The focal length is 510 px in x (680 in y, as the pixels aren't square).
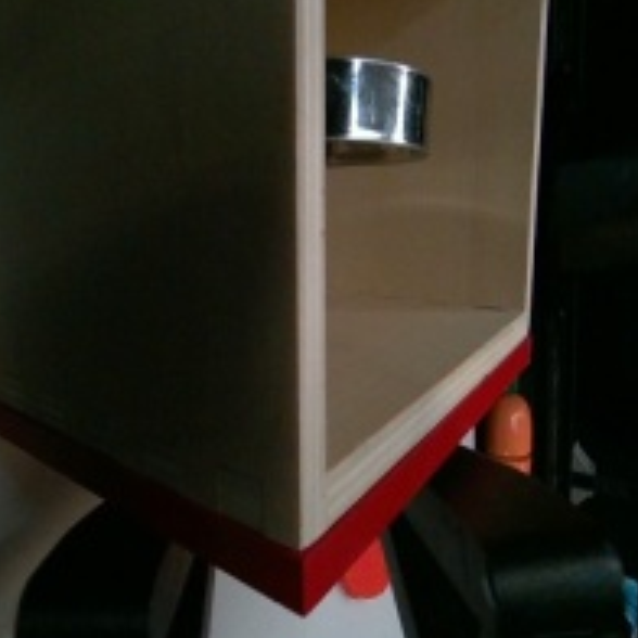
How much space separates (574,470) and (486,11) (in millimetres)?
643

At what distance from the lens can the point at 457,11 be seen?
11.2 cm

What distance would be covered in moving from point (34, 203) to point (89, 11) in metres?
0.026

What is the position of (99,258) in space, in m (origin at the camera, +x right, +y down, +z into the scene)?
(-0.031, -0.006, 0.071)

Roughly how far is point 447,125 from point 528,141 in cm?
1.7

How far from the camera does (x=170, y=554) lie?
0.087 metres

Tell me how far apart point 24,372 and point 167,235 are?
45 millimetres

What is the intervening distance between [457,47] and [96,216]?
0.267 ft

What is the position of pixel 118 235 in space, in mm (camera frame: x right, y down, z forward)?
(-27, -8, 68)

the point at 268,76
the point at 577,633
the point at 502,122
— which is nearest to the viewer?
the point at 268,76

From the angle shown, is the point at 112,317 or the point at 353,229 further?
the point at 353,229

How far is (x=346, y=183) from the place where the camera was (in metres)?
0.129

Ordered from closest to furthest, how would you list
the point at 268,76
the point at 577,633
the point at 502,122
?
the point at 268,76, the point at 577,633, the point at 502,122

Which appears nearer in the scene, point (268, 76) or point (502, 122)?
point (268, 76)

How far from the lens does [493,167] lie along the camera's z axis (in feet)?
0.365

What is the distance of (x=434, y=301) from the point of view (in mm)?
121

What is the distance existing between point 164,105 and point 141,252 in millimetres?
14

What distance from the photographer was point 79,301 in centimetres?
7.5

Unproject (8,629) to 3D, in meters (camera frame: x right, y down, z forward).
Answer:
(-0.043, 0.032, 0.065)

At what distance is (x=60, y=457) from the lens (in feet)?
0.276

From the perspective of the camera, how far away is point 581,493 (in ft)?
2.164

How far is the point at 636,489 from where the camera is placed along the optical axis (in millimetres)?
629

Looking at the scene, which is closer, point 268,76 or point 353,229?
point 268,76
